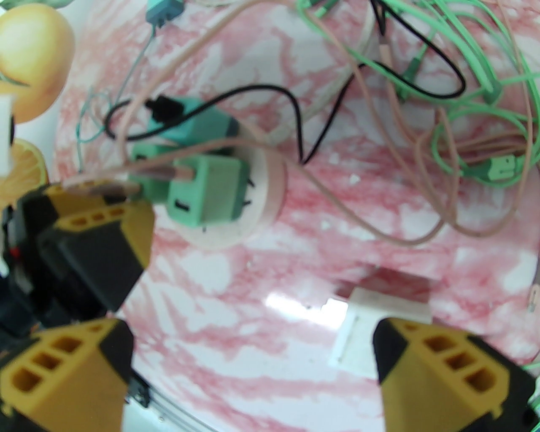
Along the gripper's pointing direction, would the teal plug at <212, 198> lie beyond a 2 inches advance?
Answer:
Yes.
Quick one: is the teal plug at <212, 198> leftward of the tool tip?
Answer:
Yes.
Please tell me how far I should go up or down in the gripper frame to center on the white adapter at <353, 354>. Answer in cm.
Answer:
6.6 centimeters down.
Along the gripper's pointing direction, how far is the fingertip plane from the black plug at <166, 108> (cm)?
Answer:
8.5 centimeters.
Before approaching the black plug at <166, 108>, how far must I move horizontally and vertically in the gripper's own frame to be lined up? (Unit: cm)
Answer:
4.7 centimeters to the left, then 6.7 centimeters up.
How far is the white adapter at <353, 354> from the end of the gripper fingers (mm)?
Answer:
95 millimeters.
